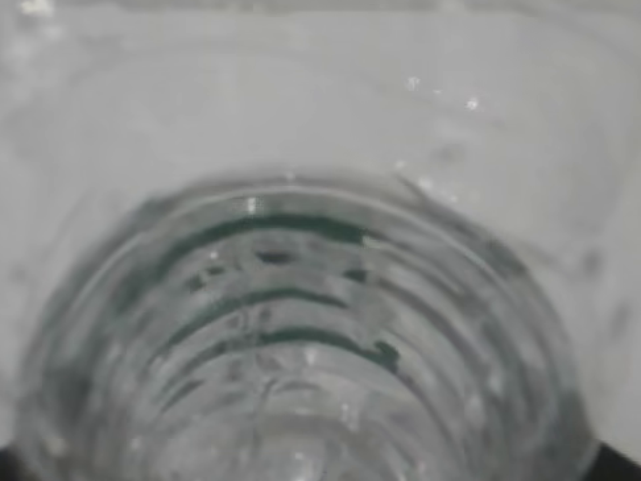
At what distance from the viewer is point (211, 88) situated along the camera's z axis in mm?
312

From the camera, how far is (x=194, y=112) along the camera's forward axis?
11.87 inches

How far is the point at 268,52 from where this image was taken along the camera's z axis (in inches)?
12.95

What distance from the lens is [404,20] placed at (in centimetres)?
34.5

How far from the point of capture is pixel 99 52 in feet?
1.067

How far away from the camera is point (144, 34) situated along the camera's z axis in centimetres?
33.4

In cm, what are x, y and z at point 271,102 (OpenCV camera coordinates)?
(-2.4, -6.6, 30.7)

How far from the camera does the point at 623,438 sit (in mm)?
161

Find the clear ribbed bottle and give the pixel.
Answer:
[297, 369]

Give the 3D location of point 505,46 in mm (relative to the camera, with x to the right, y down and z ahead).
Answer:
(94, -99, 332)

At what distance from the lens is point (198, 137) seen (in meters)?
0.292

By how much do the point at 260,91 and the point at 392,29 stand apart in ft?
0.271
